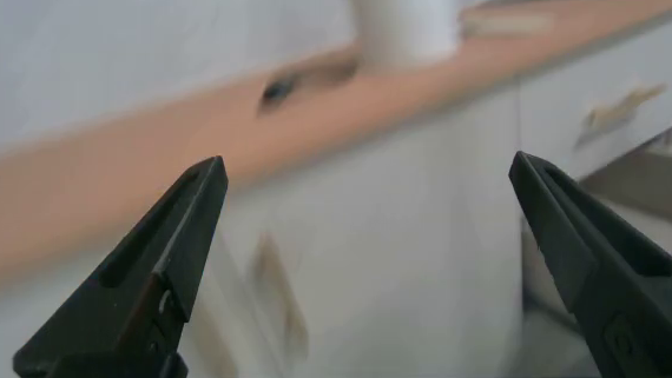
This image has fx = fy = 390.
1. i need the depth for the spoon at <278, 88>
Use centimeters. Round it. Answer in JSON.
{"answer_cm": 49}
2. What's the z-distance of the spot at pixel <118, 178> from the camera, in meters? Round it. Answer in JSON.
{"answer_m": 0.32}
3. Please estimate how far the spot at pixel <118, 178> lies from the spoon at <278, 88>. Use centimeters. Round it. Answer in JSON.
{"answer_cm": 24}
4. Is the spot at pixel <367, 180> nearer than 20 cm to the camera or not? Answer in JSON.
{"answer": false}
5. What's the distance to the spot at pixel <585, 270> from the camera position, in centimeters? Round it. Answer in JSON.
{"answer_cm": 9}
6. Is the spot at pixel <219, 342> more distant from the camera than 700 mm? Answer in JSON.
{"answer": false}
